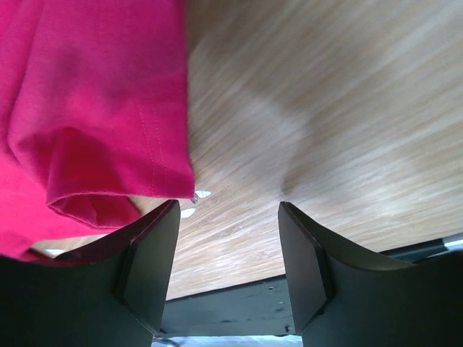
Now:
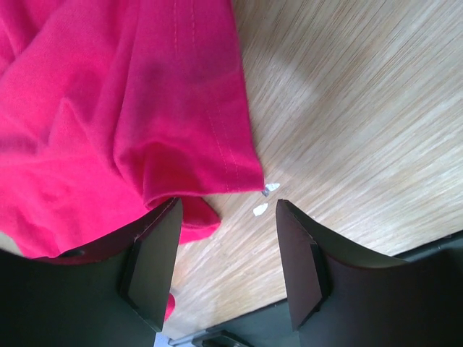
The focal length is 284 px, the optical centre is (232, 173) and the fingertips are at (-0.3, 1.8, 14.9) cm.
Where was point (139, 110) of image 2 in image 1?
[49, 94]
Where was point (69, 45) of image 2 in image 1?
out of view
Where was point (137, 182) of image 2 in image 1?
[41, 172]
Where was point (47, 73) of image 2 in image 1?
out of view
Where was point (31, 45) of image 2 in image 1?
out of view
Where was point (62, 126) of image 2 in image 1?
out of view
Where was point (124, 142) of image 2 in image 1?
[25, 127]
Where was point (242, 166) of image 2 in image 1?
[172, 170]
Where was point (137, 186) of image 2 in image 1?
[41, 177]
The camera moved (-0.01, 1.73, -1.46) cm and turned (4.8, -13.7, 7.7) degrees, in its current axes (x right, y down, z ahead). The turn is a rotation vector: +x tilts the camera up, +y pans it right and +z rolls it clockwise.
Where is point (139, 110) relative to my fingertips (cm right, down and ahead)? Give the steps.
Match in image 1: (49, 94)
Lens distortion: small
Without the rotation = (49, 94) rotated by (-4.8, 13.7, -7.7) degrees = (129, 144)
Shift in y = 144 - 110 = 34 px
Pixels from centre = 144 - 173 = -29 px
Depth = (focal length × move down - pixels from centre × move ahead) / shift = (284 × 1.73 - (-29) × (-1.46)) / 34 = (491.32 - 42.34) / 34 = 448.98 / 34 = 13.2 cm
Right of the camera = (x - centre x) × depth / focal length = (139 - 232) × 13.2 / 284 = -4.3 cm
Down from the camera = (y - centre y) × depth / focal length = (110 - 173) × 13.2 / 284 = -2.9 cm
From the fingertips = (right, down, depth) - fingertips = (-4.3, -2.9, 13.2) - (-0.3, 1.8, 14.9) = (-4.0, -4.7, -1.7) cm
Would the fingertips close on that exact spot? no
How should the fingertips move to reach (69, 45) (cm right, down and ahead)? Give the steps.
Match in image 1: out of view, so can't triangulate
Depth ≈ 13.3 cm
Right of the camera ≈ -7.8 cm
Down from the camera ≈ -6.0 cm
From the fingertips = (right, down, depth) - fingertips = (-7.8, -6.0, 13.3) - (-0.3, 1.8, 14.9) = (-7.5, -7.8, -1.6) cm
Would the fingertips close on that exact spot? no
